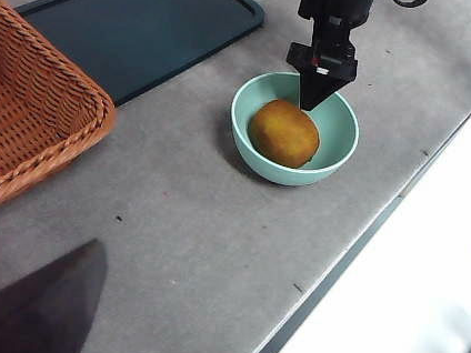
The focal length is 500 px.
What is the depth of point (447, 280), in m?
0.45
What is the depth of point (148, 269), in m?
0.40
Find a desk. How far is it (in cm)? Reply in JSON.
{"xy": [186, 241], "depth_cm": 41.7}
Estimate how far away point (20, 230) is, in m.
0.39
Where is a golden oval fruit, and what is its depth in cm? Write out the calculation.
Location: (284, 132)
Edges: (259, 109), (310, 160)
Size in pixels = √((310 − 259)² + (160 − 109)²) = 72 px
Physical size ≈ 6.8 cm
Depth = focal length × physical size / size in pixels = 500 × 6.8 / 72 = 47.2 cm
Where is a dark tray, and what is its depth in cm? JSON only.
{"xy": [142, 18], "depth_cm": 56.8}
